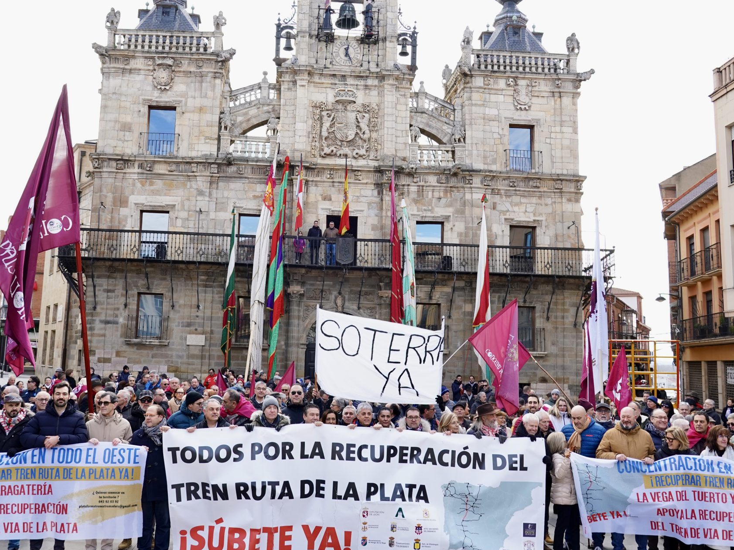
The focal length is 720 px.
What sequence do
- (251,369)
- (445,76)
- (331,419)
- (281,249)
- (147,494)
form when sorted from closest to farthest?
(147,494)
(331,419)
(251,369)
(281,249)
(445,76)

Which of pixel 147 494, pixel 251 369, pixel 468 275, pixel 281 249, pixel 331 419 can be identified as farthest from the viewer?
pixel 468 275

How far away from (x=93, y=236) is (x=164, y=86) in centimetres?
622

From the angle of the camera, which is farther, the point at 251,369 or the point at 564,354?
the point at 564,354

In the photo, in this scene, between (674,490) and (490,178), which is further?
(490,178)

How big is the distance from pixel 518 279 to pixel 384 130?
24.3 ft

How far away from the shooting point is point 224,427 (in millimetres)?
7854

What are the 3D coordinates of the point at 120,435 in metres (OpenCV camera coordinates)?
(-2.81, 1.82, 8.19)

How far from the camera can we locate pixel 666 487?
8429 millimetres

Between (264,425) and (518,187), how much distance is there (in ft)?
68.5

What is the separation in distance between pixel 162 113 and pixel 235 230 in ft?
31.7

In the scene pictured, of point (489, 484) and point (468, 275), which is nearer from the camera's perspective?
point (489, 484)

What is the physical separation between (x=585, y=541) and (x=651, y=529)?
1505 millimetres

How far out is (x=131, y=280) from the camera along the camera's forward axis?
84.4 ft

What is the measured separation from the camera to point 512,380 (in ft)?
42.8

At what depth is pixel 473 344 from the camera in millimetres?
13357

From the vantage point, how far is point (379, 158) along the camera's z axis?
88.6ft

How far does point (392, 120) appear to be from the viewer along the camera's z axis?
27.2 m

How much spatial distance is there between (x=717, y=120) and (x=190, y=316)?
59.1 ft

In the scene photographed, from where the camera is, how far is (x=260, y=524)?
765 cm

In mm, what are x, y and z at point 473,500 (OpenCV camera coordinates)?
(1155, 2466, 8112)

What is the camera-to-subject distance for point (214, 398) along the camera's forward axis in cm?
815

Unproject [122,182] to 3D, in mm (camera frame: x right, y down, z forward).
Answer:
(-8976, -3405, 26066)
